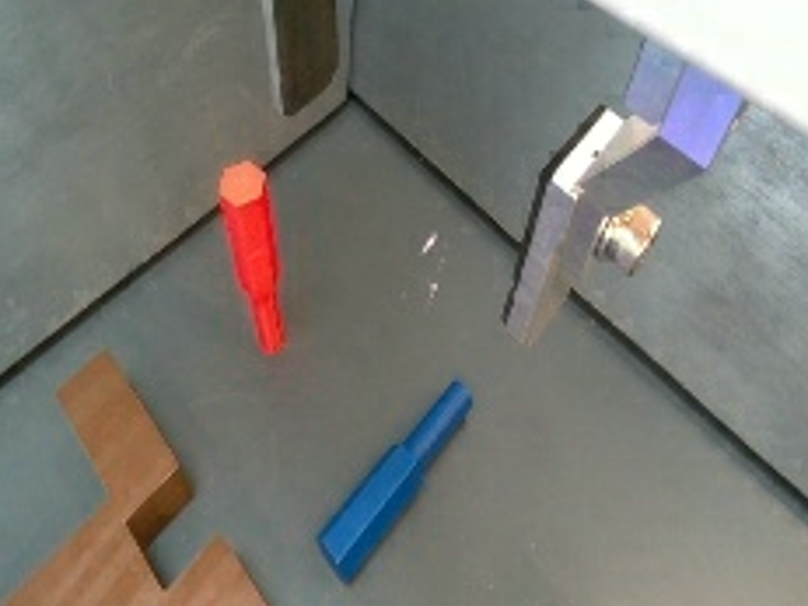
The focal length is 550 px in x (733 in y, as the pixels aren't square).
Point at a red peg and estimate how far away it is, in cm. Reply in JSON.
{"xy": [246, 201], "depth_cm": 25.2}
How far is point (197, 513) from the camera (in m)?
0.286
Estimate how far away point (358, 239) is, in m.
0.372
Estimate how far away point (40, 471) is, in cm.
29.6
